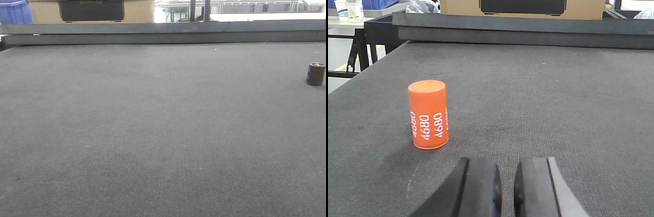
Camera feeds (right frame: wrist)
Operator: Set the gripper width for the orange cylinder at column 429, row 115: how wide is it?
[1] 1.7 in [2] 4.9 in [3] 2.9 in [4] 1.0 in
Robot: [1] 1.7 in
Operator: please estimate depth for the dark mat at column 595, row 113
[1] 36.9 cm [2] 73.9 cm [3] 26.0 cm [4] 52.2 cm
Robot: [4] 52.2 cm
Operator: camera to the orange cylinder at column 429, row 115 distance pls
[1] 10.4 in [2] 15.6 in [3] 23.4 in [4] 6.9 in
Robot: [2] 15.6 in
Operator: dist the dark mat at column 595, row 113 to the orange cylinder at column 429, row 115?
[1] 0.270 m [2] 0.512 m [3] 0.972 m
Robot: [1] 0.270 m
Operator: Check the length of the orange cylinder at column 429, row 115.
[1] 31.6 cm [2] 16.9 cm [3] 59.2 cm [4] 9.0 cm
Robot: [4] 9.0 cm
